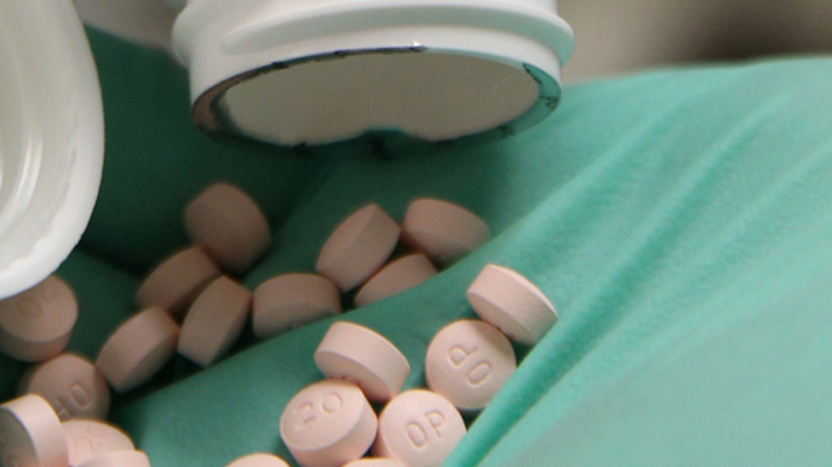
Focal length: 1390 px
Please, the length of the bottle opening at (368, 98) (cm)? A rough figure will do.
around 3 centimetres
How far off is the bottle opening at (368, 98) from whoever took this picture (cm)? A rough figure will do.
around 12 centimetres
